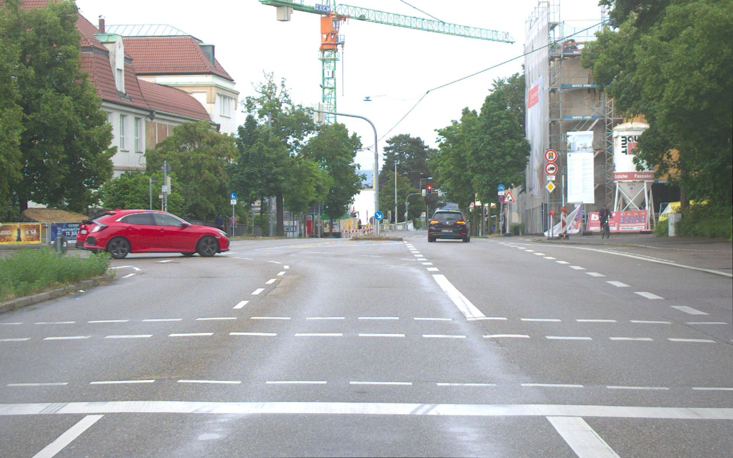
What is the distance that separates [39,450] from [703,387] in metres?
5.78

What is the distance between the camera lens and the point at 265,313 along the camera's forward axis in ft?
58.1

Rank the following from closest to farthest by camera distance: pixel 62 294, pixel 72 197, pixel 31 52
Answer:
pixel 62 294
pixel 31 52
pixel 72 197

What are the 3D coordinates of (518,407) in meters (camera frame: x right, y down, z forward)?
(1.14, 1.34, 9.65)

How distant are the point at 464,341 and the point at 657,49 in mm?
39156

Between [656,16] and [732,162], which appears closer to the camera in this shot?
[732,162]

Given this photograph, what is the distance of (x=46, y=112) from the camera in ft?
213

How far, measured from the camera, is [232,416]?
29.6ft

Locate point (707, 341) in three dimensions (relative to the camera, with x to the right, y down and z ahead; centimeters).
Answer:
(384, 129, 1463)

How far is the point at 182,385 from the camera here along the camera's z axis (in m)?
10.5

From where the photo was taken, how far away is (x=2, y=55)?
5712cm

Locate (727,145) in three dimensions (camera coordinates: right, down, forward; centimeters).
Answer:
(1374, -296, 4951)

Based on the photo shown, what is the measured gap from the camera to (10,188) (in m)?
59.3

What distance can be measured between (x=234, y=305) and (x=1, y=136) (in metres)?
40.9

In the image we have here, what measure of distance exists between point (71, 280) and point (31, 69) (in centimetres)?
3871

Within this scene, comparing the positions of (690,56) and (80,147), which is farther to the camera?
(80,147)

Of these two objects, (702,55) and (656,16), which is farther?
(656,16)

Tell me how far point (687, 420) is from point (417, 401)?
1.98 m

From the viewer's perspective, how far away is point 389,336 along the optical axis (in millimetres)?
14536

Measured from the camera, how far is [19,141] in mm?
56967

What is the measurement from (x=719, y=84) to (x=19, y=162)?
3116 cm

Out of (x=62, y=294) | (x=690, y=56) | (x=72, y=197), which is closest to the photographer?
(x=62, y=294)

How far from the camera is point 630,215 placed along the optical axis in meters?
77.3
